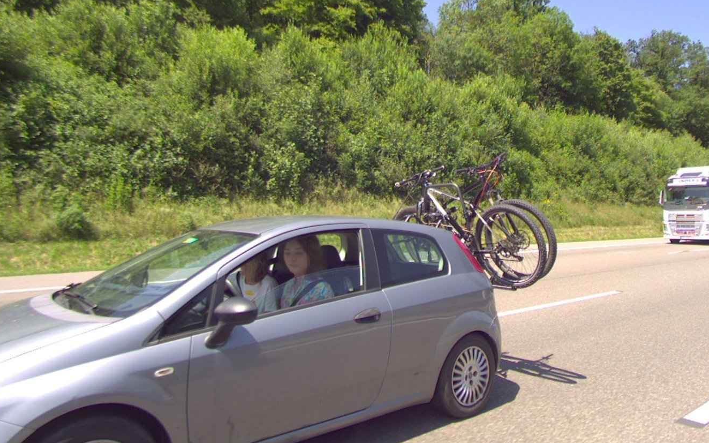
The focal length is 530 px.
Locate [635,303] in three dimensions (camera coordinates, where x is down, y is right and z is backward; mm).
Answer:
(1295, 4575, -8411)

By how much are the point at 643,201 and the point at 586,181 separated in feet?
27.6

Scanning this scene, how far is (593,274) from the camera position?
12.6 metres

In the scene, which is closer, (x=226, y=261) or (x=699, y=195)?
(x=226, y=261)

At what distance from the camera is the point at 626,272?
514 inches

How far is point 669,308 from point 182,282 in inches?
296

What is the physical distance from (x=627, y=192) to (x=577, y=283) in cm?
3765

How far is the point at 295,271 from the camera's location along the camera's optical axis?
14.6 ft

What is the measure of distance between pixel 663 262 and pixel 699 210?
1306 centimetres

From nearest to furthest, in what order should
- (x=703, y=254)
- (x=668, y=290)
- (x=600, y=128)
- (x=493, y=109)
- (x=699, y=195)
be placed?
1. (x=668, y=290)
2. (x=703, y=254)
3. (x=699, y=195)
4. (x=493, y=109)
5. (x=600, y=128)

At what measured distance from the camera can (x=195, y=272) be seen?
150 inches

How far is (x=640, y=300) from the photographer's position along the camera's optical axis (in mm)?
8738

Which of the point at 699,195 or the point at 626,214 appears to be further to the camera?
the point at 626,214

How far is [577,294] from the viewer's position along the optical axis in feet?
31.1

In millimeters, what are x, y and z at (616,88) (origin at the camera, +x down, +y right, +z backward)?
(-17188, 35043, -68807)

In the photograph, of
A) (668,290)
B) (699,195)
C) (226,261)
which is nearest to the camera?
(226,261)

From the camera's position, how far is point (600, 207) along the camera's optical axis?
39.4m

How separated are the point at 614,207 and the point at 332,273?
41.6 meters

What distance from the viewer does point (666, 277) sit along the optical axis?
1196 cm

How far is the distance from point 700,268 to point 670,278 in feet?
10.2

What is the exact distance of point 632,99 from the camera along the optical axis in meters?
69.9

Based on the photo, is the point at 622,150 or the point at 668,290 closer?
the point at 668,290

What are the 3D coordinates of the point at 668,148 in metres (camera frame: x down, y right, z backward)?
(-8.18, 36.25, -59.24)
